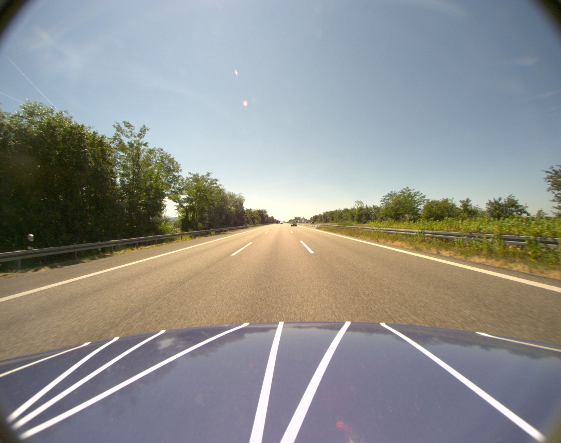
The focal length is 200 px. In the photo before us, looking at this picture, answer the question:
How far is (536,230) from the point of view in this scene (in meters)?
6.25

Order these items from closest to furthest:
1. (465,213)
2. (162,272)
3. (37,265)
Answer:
1. (162,272)
2. (37,265)
3. (465,213)

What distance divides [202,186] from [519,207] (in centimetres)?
4580

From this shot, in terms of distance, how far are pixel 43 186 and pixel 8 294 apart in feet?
30.7

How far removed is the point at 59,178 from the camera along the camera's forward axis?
11642mm

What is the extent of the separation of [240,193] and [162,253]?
144 ft

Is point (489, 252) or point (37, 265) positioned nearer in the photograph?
point (489, 252)

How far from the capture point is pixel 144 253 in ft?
39.7

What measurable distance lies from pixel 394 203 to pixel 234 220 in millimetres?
43000

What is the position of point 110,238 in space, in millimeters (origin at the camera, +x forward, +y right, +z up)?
(15089, -13075, -1152)

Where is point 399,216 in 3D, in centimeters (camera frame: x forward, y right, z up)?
(5031, 3007, 193)

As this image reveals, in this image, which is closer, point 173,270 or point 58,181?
point 173,270

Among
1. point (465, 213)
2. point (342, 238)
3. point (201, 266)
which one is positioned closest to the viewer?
point (201, 266)

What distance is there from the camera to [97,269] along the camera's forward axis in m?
7.95

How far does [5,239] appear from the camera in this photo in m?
9.39

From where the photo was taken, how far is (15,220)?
9.54 meters

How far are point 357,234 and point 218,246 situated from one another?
11888mm

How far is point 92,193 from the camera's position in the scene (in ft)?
47.5

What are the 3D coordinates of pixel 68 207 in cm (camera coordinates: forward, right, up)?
(1177, -1274, 97)

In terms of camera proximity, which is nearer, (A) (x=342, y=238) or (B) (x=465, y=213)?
(A) (x=342, y=238)

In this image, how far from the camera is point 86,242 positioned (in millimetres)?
14289

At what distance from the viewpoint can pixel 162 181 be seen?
840 inches

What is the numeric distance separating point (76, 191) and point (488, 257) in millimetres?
22078
